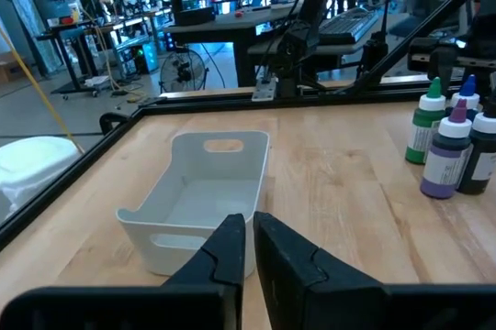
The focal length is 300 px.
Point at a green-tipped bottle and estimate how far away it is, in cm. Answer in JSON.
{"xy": [429, 114], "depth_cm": 38.8}
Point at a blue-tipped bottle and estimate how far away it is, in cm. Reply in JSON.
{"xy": [467, 95], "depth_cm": 36.7}
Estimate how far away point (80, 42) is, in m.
3.95
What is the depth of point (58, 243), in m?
0.40
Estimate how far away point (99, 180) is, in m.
0.54
